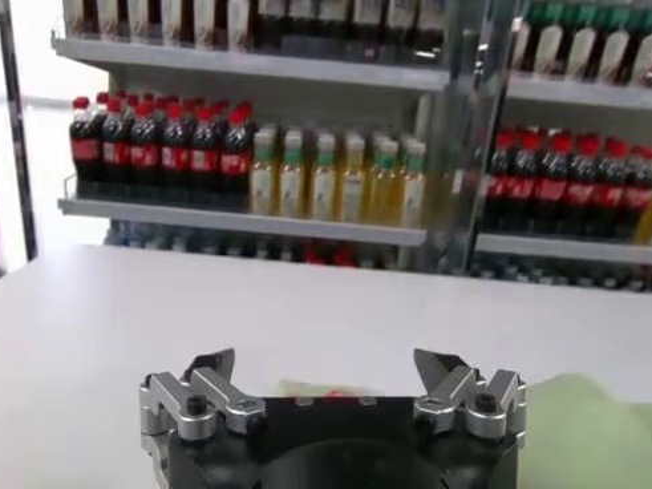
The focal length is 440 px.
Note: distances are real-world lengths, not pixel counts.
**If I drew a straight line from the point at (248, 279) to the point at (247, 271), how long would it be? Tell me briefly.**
~2.3 centimetres

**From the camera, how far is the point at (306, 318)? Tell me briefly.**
45.8 centimetres or so.

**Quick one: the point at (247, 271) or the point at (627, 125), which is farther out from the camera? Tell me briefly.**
Probably the point at (627, 125).

